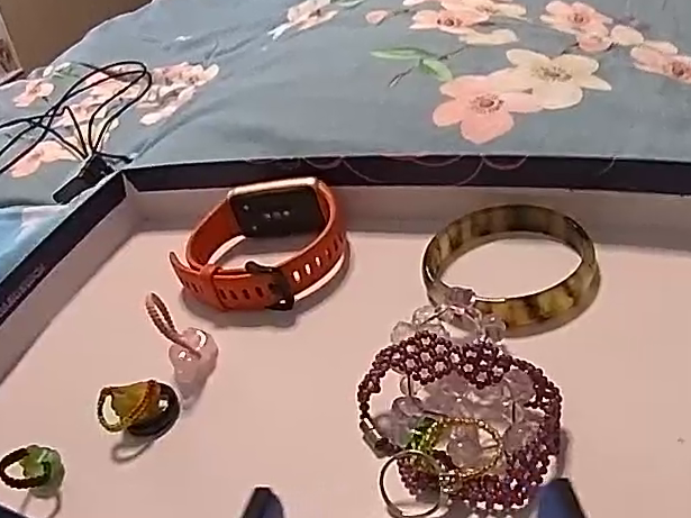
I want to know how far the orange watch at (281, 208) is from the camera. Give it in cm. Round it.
29 cm

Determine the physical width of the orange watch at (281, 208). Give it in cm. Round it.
7 cm

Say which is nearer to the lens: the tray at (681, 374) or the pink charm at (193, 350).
The tray

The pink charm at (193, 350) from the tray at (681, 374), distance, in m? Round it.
0.16 m

